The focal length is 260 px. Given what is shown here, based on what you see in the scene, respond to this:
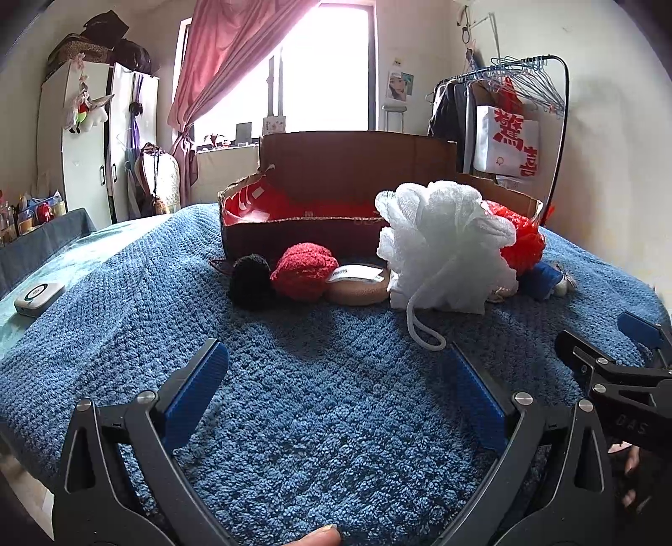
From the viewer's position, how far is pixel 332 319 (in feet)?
0.520

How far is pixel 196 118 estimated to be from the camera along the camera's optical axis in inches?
65.06

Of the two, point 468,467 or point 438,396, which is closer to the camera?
point 468,467

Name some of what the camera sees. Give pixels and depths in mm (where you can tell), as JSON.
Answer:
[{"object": "open brown cardboard box", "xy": [336, 177], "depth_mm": 448}, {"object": "white mesh bath pouf", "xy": [445, 248]}, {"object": "blue knitted bedspread", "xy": [315, 420], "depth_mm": 90}]

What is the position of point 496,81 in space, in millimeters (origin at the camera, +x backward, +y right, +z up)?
(-760, 730, 838)

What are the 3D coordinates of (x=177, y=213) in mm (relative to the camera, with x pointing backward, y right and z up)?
(-396, -279, 97)

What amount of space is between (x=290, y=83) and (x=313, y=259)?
215.4 centimetres

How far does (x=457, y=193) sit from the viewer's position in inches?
5.32

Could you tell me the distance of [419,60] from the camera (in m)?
1.514

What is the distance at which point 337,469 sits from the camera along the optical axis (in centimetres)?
7.1

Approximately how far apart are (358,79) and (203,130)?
4.420ft

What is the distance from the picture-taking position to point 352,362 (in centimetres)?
12.4

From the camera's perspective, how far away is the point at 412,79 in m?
1.592

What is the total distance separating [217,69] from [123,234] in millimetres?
1944

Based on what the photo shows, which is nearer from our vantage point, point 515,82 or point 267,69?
point 515,82

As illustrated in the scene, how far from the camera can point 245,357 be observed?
0.124 meters

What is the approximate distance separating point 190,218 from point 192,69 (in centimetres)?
206.4

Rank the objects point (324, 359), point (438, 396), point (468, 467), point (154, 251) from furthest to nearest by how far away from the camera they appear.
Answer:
point (154, 251)
point (324, 359)
point (438, 396)
point (468, 467)
